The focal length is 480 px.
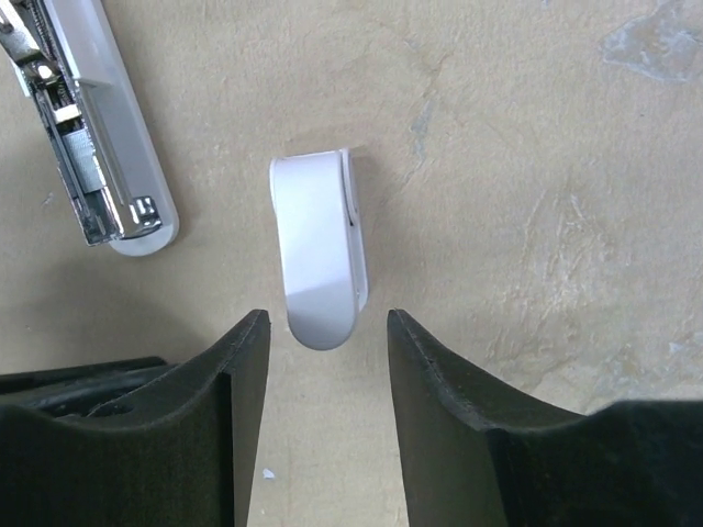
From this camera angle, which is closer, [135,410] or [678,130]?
[135,410]

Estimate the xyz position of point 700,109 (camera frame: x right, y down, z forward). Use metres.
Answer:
(0.121, -0.053, 0.169)

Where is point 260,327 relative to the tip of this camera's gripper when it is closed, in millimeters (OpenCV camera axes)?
(-17, -1, -23)

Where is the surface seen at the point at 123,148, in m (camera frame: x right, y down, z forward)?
(-0.082, -0.041, 0.169)

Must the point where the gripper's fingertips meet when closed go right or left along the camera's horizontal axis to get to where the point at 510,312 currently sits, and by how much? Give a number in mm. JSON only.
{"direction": "right", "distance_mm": 70}

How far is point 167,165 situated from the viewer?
0.184 metres

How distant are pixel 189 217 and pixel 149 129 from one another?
0.037 meters

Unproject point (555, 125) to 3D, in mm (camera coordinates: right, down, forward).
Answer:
(72, -49, 173)

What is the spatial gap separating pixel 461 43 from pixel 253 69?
7.5cm

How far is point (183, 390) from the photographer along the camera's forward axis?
0.082m

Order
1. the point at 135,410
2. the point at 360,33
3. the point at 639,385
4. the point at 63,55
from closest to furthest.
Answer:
the point at 135,410 < the point at 63,55 < the point at 360,33 < the point at 639,385

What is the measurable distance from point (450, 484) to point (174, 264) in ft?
0.512

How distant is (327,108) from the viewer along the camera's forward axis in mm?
176

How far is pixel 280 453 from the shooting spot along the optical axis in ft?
0.699

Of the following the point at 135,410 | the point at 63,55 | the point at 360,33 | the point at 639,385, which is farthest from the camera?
the point at 639,385

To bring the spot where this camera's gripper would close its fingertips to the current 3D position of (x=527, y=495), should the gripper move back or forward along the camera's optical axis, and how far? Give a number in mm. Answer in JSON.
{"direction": "back", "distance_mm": 98}

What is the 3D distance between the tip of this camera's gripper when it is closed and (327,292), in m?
0.009

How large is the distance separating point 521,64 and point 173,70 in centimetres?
12.6

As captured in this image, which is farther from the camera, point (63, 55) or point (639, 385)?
point (639, 385)

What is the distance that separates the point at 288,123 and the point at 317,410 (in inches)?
4.72

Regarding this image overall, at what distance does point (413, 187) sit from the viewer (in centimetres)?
18.1

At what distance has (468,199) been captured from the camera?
0.181m

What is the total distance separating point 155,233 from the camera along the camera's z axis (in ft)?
0.594

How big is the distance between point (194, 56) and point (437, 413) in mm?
157

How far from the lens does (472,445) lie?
0.059 m

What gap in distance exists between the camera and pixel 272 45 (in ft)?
0.563

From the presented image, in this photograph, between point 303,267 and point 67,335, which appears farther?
point 67,335
